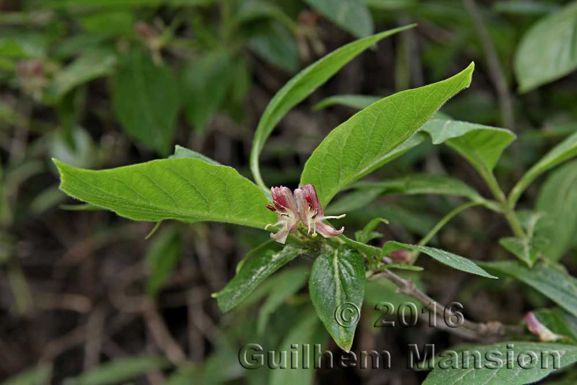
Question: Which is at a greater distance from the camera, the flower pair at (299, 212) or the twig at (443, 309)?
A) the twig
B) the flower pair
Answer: A) the twig

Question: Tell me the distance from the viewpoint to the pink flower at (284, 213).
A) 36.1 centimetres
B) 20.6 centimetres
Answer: B) 20.6 centimetres

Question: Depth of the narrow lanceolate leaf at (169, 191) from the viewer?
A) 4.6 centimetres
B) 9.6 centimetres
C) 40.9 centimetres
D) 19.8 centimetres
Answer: D) 19.8 centimetres

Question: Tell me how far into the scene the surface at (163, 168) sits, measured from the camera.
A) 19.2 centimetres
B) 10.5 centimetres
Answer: A) 19.2 centimetres

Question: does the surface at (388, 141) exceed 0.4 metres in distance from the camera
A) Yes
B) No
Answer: B) No

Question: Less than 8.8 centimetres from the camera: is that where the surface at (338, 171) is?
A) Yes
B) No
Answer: B) No

